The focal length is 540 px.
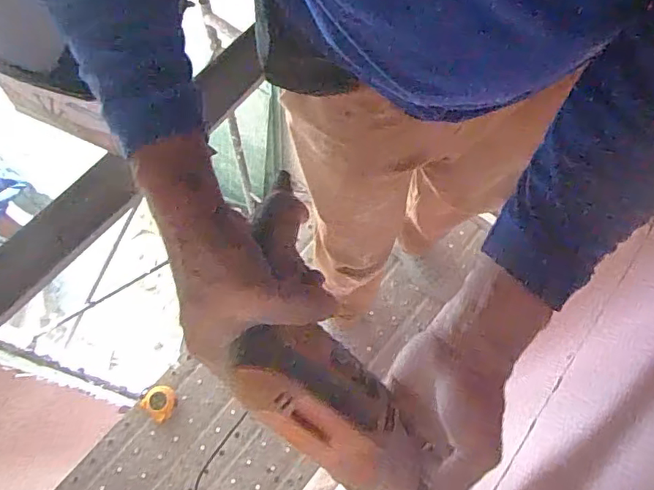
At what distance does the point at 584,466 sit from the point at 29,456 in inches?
55.63

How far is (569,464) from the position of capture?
36.0 cm

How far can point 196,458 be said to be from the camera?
1172mm

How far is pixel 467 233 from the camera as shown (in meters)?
1.412

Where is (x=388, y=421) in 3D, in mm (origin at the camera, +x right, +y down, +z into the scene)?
(43, 124, 375)

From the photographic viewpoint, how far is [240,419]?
1208mm

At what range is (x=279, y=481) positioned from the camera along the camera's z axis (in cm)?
115.7

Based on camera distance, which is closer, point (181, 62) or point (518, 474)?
point (181, 62)

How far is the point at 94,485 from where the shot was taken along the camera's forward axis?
112.0cm

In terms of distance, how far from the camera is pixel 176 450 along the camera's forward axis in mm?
1173

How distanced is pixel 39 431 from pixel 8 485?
0.141 m

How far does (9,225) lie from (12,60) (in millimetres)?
2311

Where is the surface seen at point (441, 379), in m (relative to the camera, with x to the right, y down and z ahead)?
(0.083, 0.098, 0.390)

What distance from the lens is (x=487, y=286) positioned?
1.256 ft

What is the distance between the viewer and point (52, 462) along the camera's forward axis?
4.727 feet

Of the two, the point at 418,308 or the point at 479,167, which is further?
the point at 418,308

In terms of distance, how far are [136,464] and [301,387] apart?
99.0 cm

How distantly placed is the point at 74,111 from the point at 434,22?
1.056ft

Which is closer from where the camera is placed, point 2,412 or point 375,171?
point 375,171

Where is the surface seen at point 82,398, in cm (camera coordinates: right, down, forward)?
(-67.7, 42.6, 148.3)

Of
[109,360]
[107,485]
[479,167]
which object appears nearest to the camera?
[479,167]

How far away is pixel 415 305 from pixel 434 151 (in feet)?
2.569

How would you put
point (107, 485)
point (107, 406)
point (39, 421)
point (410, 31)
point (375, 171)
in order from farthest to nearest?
point (107, 406) → point (39, 421) → point (107, 485) → point (375, 171) → point (410, 31)
